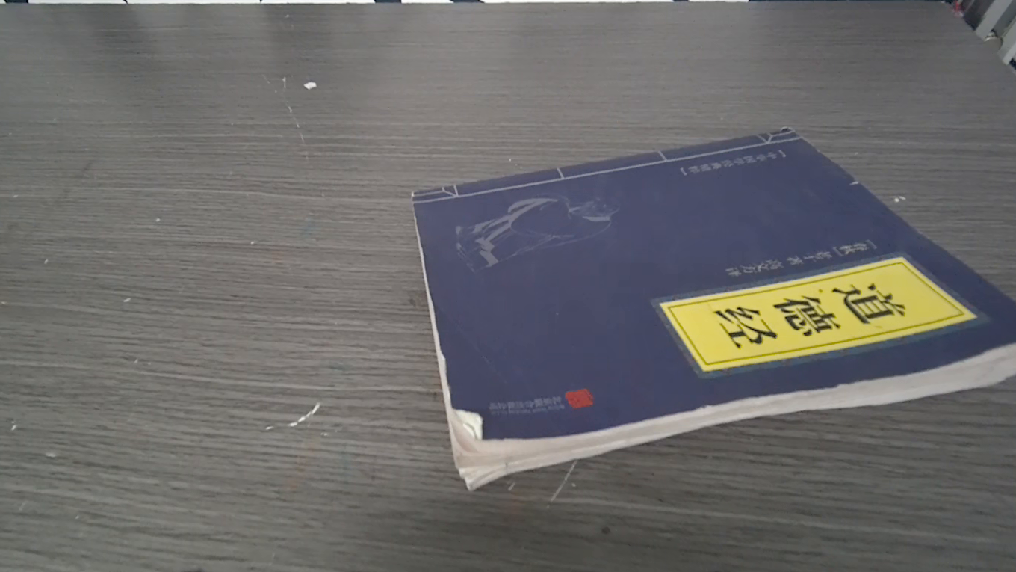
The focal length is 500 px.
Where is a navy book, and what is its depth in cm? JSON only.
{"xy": [659, 294], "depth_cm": 17.9}
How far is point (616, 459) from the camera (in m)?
0.162
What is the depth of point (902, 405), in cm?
16.6
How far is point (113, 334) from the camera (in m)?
0.204
